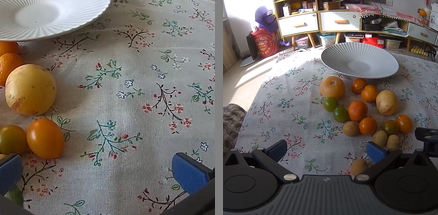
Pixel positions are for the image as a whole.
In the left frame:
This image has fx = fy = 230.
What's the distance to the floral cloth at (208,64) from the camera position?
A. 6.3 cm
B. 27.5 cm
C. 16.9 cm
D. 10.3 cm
B.
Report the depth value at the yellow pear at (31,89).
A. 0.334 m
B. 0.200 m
B.
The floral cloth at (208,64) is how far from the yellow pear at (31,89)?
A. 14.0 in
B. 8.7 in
B.
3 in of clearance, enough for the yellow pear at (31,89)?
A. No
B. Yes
B.
